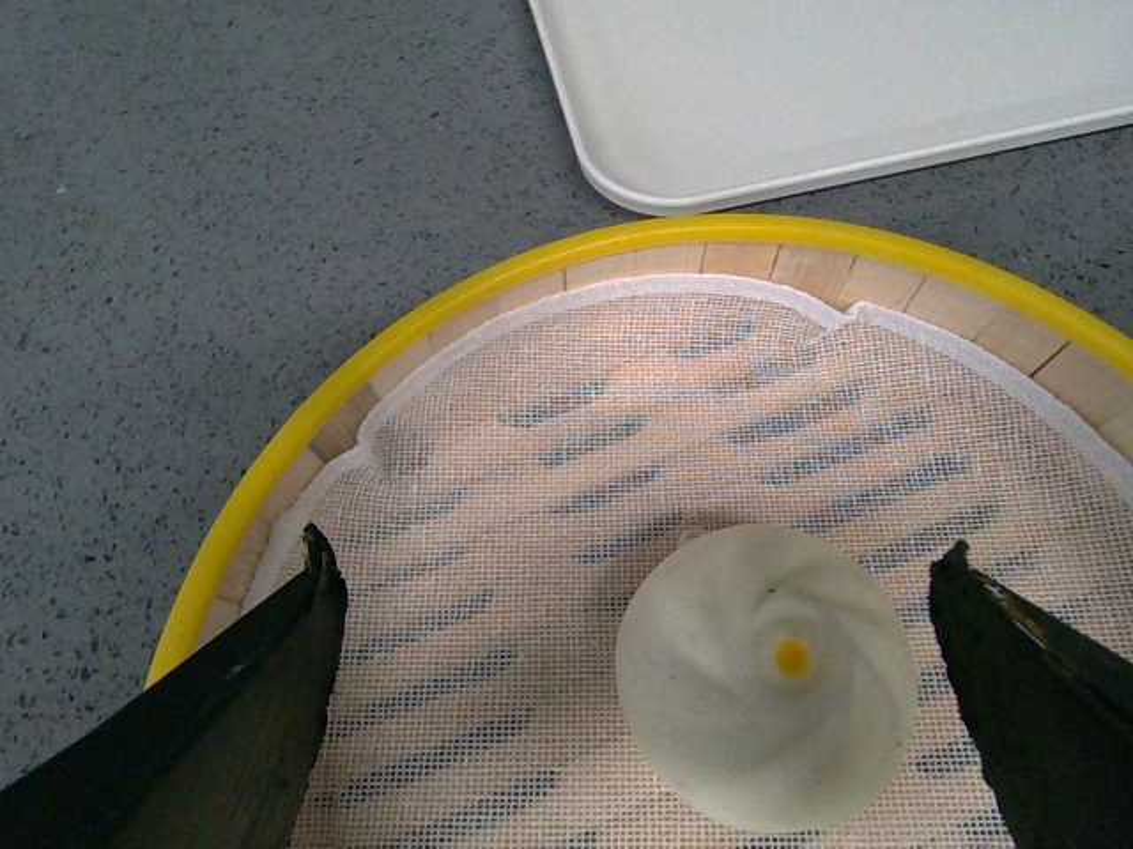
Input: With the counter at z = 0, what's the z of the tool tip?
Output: The tips are 8.4 centimeters up.
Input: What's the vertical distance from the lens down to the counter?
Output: It's 18.6 centimeters up.
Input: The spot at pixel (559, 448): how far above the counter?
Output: It's 2.3 centimeters up.
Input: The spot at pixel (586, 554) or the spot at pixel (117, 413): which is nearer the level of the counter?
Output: It's the spot at pixel (117, 413).
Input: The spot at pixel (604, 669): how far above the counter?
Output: It's 2.2 centimeters up.
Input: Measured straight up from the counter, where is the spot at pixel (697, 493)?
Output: It's 2.0 centimeters up.
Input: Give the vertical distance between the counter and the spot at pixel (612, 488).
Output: It's 2.1 centimeters up.
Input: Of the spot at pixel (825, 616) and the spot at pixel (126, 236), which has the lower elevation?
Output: It's the spot at pixel (126, 236).
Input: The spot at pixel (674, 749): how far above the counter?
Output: It's 4.8 centimeters up.
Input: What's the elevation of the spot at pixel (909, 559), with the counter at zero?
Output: It's 1.8 centimeters up.
